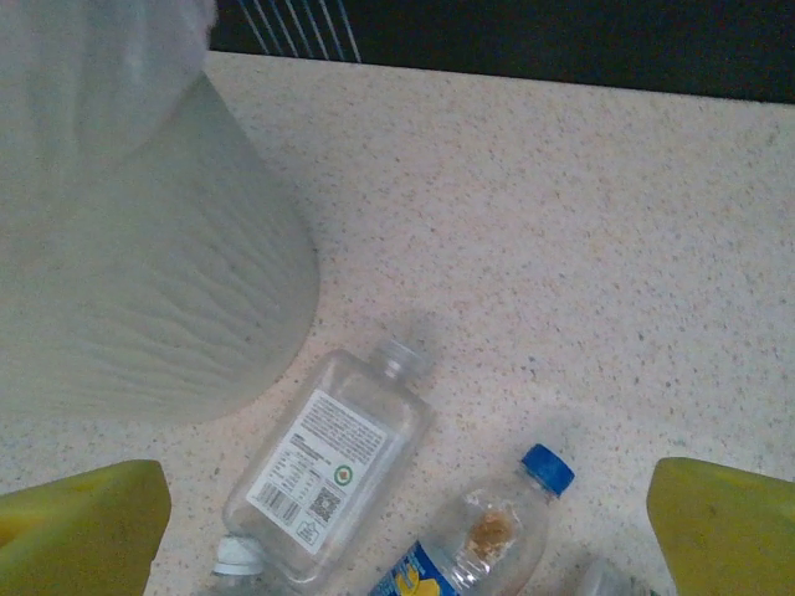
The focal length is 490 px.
TCP vertical move in camera frame for the bottle at pixel (x=481, y=546)	down
the bottle at pixel (x=481, y=546) approach-axis distance ahead of gripper (cm)	12
the bottle at pixel (x=481, y=546) offset from gripper (L/R) (cm)	right: 4
